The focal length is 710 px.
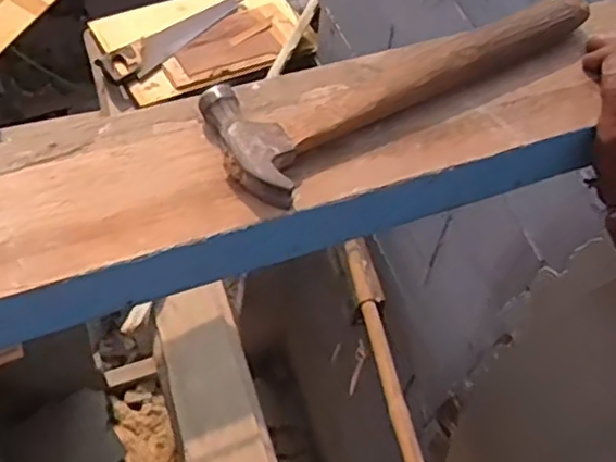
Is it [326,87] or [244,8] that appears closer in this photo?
[326,87]

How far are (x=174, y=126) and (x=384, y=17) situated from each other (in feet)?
3.422

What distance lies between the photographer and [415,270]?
1.622 meters

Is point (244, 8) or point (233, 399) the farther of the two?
point (244, 8)

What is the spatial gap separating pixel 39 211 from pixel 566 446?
1.205 meters

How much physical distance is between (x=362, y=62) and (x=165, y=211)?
17.9 centimetres

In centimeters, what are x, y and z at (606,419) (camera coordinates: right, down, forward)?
(49.9, 30.6, 123.0)

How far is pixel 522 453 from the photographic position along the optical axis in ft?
4.866

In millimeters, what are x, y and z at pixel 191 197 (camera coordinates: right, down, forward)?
(-69, -21, 419)

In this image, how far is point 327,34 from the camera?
1723 millimetres

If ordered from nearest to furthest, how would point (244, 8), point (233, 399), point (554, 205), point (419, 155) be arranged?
point (419, 155)
point (554, 205)
point (233, 399)
point (244, 8)

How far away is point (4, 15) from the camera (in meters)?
1.962

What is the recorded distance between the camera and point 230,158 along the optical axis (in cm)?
41.8

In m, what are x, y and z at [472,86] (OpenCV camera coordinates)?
(0.112, -0.100, 0.473)

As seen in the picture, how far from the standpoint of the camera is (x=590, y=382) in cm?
121.2

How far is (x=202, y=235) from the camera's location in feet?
1.340

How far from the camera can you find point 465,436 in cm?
159.9

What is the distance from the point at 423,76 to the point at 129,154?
193mm

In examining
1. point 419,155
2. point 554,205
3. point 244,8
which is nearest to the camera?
point 419,155

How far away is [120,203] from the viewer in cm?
41.5

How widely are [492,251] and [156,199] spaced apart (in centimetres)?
109.0

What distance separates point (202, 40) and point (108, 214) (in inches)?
59.26
